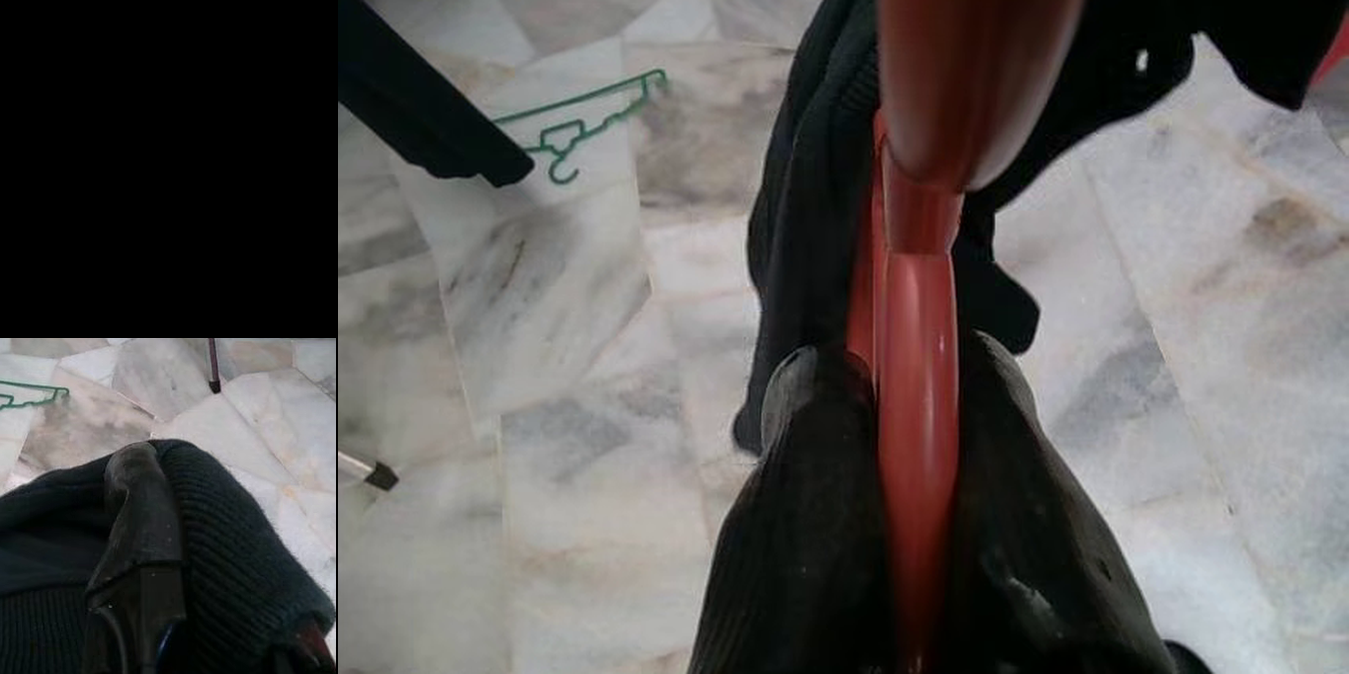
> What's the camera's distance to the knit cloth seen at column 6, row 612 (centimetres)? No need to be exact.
about 9 cm
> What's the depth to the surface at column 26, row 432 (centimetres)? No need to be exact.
about 94 cm
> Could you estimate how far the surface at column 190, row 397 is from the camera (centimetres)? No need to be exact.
about 103 cm
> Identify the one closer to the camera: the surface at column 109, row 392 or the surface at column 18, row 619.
the surface at column 18, row 619
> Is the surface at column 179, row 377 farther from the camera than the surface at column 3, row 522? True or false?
true
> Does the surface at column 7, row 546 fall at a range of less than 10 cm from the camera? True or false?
false
